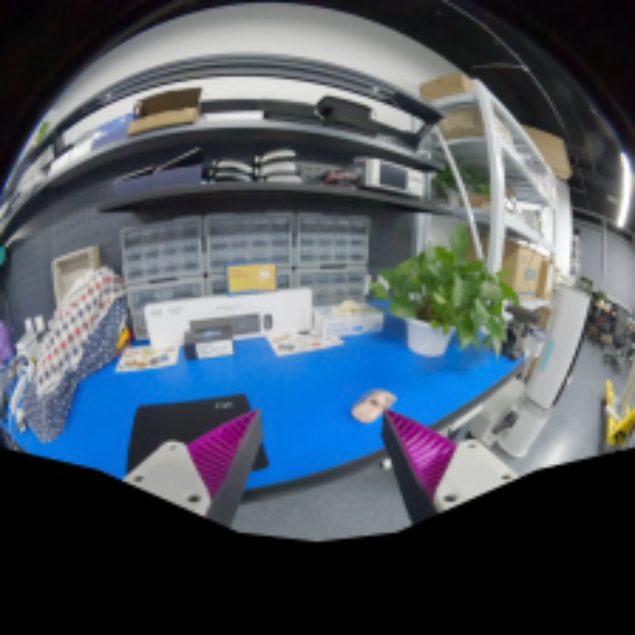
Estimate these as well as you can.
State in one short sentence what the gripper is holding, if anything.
The gripper is open and isn't holding anything.

Which is further off, the spot at pixel (x=480, y=449) or the spot at pixel (x=352, y=126)?
The spot at pixel (x=352, y=126)

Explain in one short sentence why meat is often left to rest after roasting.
Resting helps the meat keep its juices when it is cut.

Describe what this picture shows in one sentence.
A two-fingered gripper reaches toward a blue desk with a computer mouse, a black mat, a potted plant, boxes and clear storage drawers, with shelves above and a workspace to the right.

What's the z-distance of the white pot @ (x=429, y=338) from the camera?
25.6 inches

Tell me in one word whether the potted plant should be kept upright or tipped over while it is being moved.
Upright

